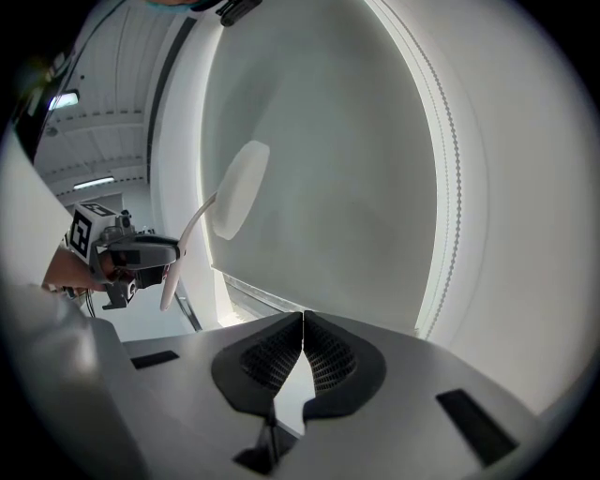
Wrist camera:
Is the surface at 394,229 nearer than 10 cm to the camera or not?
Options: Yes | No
No
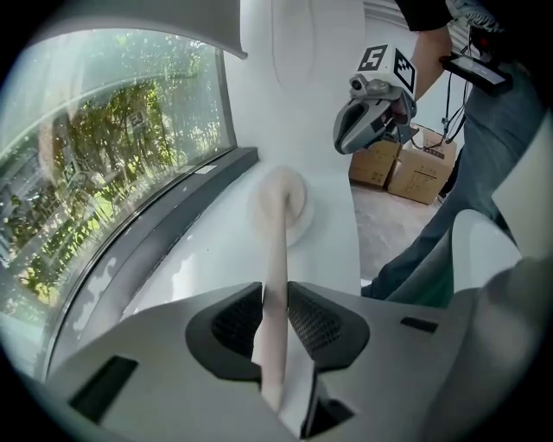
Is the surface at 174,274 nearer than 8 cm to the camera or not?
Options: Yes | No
No
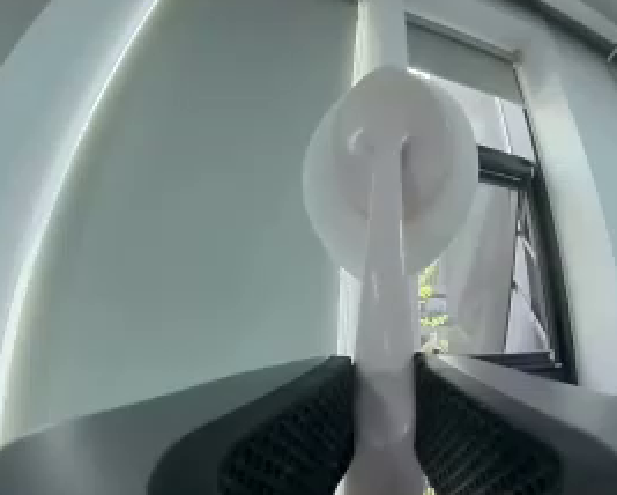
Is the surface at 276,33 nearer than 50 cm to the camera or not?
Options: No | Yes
No
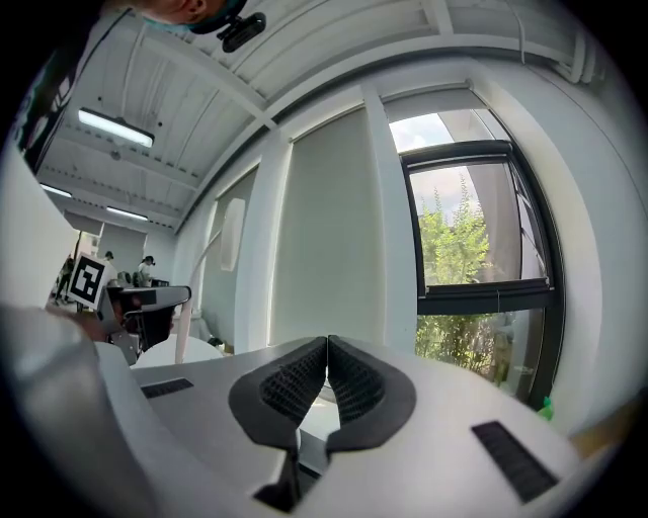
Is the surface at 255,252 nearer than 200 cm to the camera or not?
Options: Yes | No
Yes
